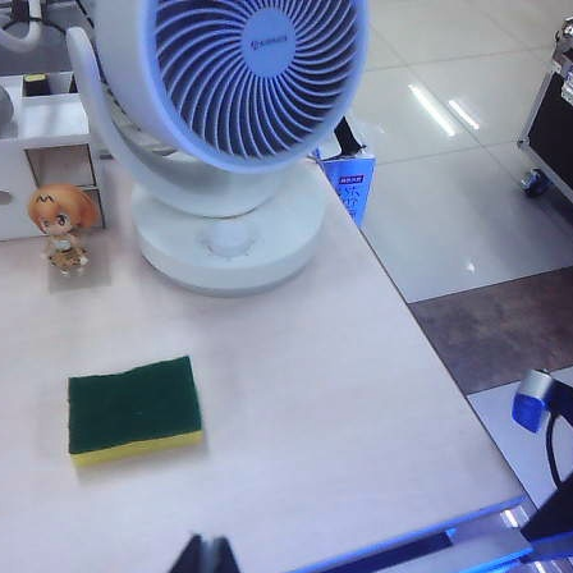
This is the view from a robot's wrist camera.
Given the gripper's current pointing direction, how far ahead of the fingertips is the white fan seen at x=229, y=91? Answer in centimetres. 39.5 centimetres
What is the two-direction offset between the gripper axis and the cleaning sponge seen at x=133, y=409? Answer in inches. left: 3.9 inches; down: 8.6 inches
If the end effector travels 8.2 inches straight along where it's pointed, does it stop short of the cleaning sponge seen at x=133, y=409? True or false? true
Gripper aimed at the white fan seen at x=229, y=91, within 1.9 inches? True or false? true
